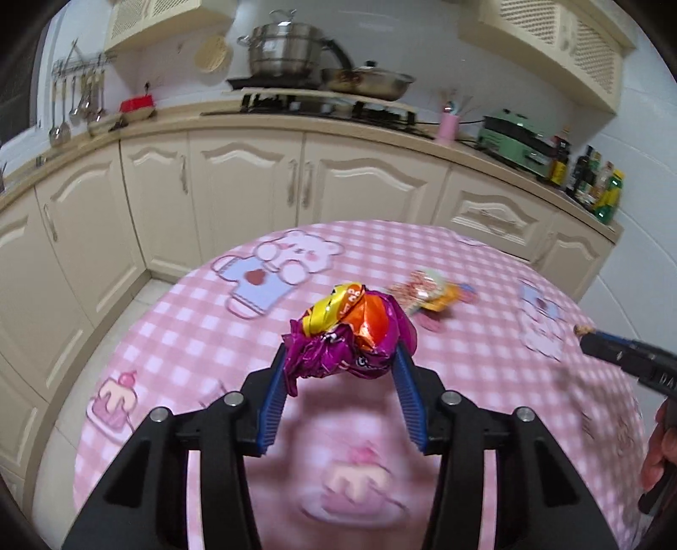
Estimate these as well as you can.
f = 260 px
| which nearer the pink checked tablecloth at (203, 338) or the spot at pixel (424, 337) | The pink checked tablecloth at (203, 338). |
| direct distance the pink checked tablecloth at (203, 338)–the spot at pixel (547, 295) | 15 inches. |
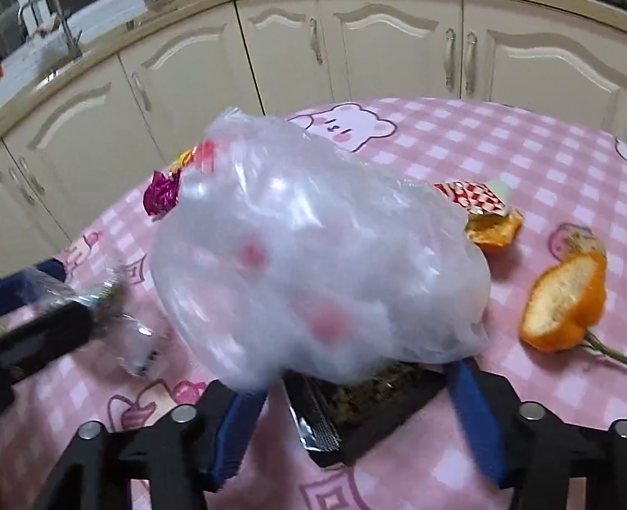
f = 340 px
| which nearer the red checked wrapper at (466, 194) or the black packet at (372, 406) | The black packet. |
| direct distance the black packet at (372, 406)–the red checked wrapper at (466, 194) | 4 inches. |
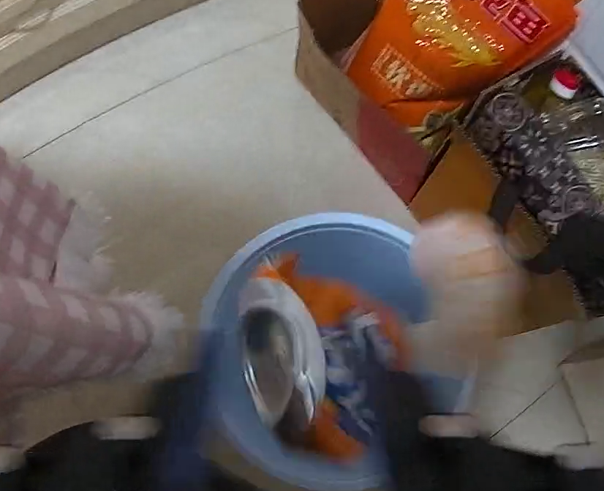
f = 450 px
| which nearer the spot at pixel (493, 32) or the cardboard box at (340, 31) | The spot at pixel (493, 32). |
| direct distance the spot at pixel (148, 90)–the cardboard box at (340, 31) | 14 inches. |
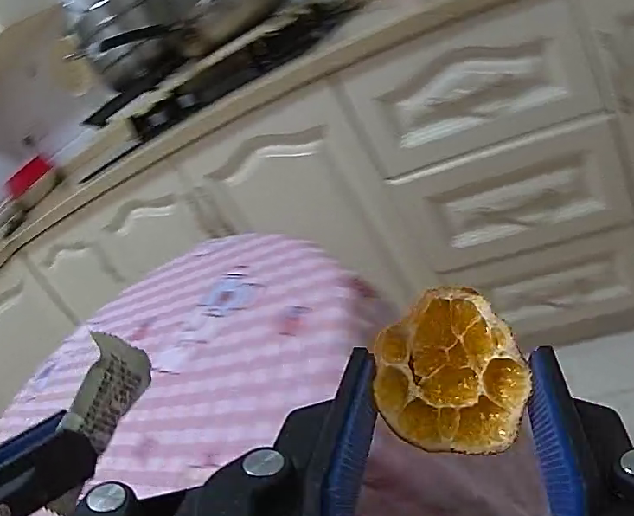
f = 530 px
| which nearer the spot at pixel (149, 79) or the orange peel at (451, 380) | The orange peel at (451, 380). |
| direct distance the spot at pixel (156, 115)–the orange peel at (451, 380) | 46 inches. |
